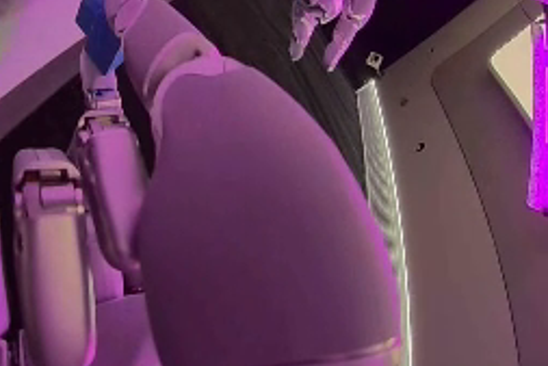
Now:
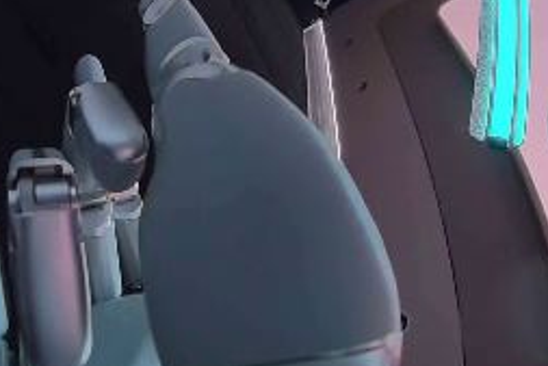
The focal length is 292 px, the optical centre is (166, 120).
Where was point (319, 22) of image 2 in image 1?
[372, 82]
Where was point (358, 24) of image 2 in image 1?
[411, 83]
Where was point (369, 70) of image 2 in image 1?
[425, 129]
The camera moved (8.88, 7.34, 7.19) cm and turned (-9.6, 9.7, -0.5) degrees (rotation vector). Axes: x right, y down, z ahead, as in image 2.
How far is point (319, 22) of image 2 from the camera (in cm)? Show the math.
In image 1: (372, 82)
Lens distortion: too large to triangulate
Depth by eye ≈ 286.4 cm
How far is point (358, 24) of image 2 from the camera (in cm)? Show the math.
In image 1: (411, 83)
Lens distortion: too large to triangulate
Depth by eye ≈ 238.1 cm
